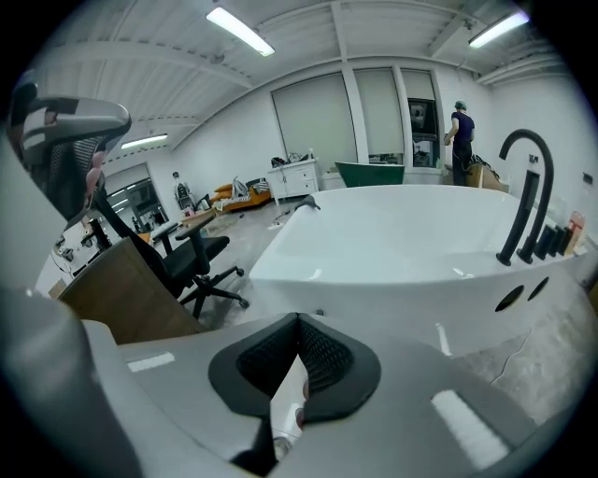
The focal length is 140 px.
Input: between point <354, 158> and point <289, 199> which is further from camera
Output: Point <289, 199>.
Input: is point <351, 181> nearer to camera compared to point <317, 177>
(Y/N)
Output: Y.
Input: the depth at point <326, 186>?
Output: About 2.9m.
